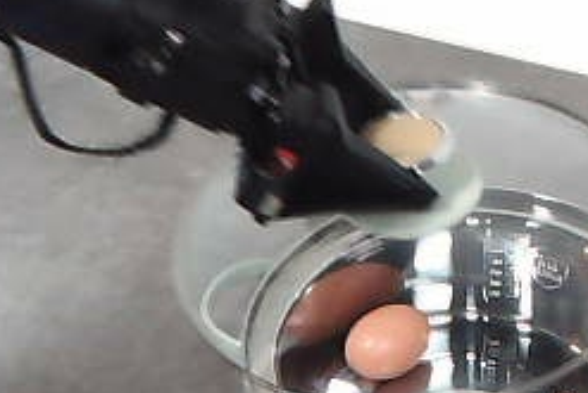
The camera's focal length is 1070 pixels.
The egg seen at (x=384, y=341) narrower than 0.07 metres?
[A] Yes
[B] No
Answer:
[A] Yes
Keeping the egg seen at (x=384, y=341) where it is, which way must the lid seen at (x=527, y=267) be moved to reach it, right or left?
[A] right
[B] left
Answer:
[B] left
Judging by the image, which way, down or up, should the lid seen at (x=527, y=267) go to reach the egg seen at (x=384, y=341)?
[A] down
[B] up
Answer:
[A] down
